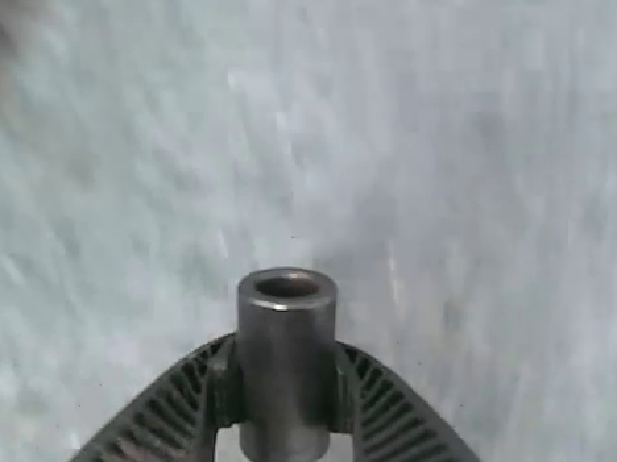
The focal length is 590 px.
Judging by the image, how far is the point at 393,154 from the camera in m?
0.18

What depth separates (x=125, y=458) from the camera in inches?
3.41

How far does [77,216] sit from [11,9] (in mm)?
60

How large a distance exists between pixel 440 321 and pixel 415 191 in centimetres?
3.9

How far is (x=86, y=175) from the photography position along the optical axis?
0.15 meters

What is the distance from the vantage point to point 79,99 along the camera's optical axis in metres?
0.16

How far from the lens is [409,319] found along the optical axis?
0.533 feet

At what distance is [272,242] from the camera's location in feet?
0.52

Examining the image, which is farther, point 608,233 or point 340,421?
point 608,233

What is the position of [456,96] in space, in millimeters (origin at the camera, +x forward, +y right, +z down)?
(189, 47, -42)

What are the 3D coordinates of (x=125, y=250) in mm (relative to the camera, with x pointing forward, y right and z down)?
(150, -46, 5)

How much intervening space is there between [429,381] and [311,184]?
6.3 centimetres

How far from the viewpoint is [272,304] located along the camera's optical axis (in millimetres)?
103

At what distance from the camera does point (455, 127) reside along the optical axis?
186mm

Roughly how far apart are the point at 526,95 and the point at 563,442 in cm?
10.9

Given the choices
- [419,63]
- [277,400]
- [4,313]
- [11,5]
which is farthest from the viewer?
[419,63]

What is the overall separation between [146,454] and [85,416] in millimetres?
61

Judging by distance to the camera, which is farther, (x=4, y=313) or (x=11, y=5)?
(x=11, y=5)

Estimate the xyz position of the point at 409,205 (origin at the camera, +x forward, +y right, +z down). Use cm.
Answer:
(17.4, 3.0, -0.7)

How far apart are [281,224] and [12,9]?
0.296 feet

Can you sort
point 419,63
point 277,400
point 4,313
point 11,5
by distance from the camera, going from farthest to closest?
point 419,63, point 11,5, point 4,313, point 277,400

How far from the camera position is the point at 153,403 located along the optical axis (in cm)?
9.9

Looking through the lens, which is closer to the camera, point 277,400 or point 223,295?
point 277,400
